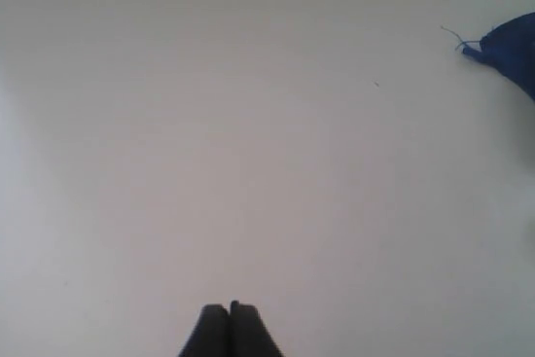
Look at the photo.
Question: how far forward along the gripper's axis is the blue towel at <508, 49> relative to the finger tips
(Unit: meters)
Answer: Roughly 0.299 meters ahead of the tips.

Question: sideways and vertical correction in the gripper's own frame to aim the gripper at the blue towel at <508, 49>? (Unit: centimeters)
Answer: The gripper should go 22.2 centimeters right and 5.8 centimeters up.

